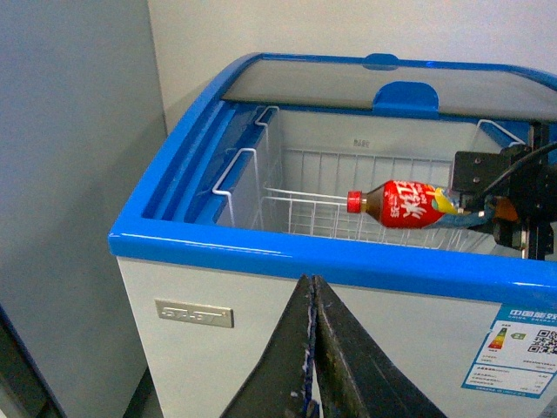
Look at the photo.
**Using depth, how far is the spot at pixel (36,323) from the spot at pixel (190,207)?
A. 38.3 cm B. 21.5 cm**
A.

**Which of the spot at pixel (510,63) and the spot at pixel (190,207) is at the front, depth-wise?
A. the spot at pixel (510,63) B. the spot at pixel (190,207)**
B.

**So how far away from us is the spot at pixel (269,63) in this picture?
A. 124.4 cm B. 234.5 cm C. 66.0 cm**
C.

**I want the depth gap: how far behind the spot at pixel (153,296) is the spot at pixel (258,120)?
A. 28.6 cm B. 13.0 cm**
A.

